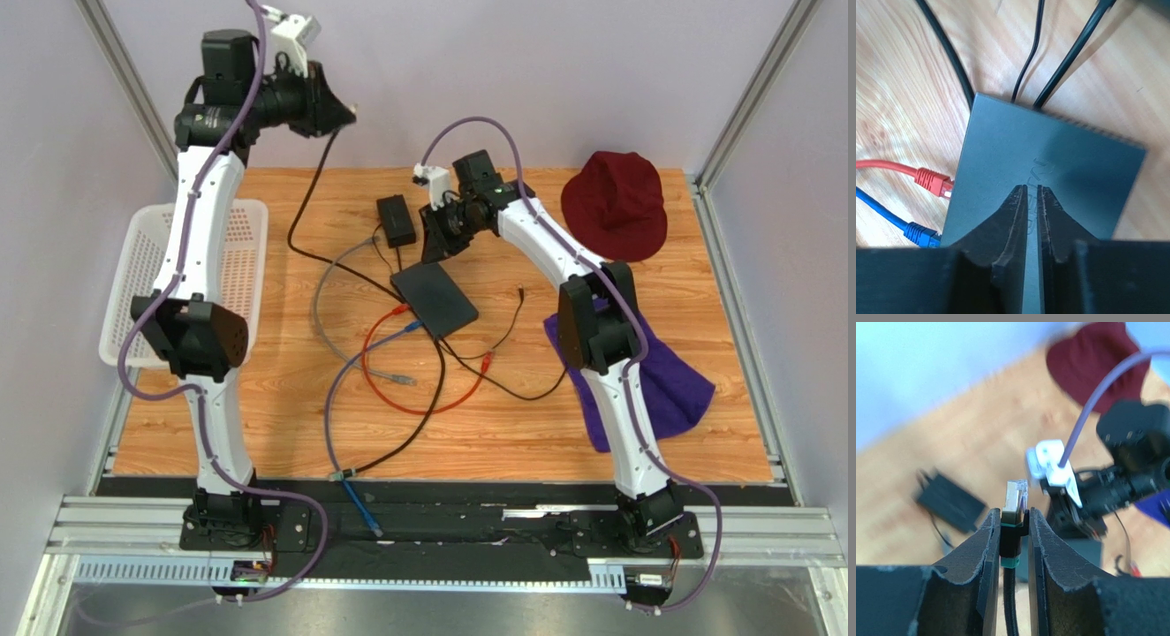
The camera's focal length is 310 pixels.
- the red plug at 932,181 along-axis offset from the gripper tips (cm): 4.0
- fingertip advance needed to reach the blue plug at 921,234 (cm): 1.7
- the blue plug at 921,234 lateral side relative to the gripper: left
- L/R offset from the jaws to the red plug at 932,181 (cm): left 6.7
